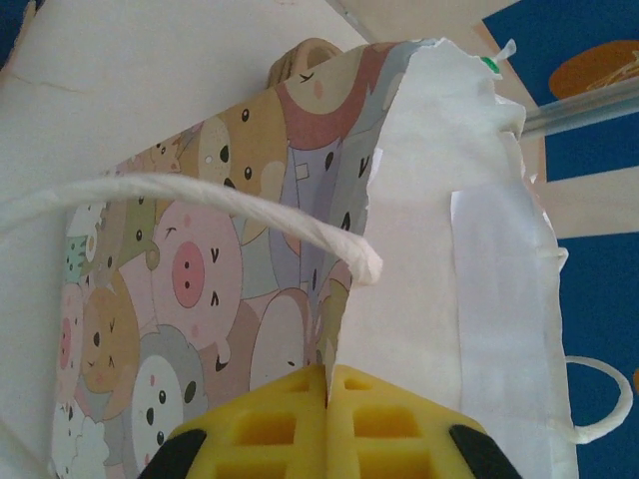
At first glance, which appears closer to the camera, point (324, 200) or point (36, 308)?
point (324, 200)

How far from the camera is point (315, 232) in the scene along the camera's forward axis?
0.272 ft

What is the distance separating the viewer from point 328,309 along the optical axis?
85 millimetres

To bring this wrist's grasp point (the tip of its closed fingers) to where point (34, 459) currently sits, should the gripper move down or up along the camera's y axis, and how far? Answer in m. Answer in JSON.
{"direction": "down", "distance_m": 0.108}

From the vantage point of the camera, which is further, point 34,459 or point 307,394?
point 34,459

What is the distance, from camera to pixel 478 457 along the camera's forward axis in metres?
0.055

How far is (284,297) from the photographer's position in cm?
11.1

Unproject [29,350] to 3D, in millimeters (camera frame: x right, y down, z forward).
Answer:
(-192, 74, 256)

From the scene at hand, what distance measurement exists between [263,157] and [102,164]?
9.14 inches

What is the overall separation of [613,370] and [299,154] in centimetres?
67.9

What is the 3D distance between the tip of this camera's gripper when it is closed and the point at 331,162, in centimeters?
5.5

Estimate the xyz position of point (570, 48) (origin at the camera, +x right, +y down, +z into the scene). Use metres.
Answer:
(0.383, -0.291, 0.594)

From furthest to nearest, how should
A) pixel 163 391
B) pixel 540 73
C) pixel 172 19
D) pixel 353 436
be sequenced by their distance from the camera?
pixel 540 73 → pixel 172 19 → pixel 163 391 → pixel 353 436

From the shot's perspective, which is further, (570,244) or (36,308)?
(570,244)

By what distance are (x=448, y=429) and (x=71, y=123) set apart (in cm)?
32.7

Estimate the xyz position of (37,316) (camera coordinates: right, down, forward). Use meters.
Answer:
(-0.190, 0.052, 0.261)

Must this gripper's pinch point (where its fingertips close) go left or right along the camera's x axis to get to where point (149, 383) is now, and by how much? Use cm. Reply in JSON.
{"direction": "left", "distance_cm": 7.2}

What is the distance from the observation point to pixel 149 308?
16.6 cm

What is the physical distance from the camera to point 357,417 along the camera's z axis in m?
0.069

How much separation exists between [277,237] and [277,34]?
40.7cm

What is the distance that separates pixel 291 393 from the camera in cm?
7.6

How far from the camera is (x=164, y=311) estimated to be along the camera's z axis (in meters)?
0.157

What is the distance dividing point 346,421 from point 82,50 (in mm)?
347

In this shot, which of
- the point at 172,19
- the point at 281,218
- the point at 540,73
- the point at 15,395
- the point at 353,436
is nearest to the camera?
the point at 353,436

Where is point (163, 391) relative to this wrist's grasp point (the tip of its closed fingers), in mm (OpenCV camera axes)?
(-63, 25, 60)

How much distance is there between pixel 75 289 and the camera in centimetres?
23.0

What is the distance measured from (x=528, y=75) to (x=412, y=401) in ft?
2.435
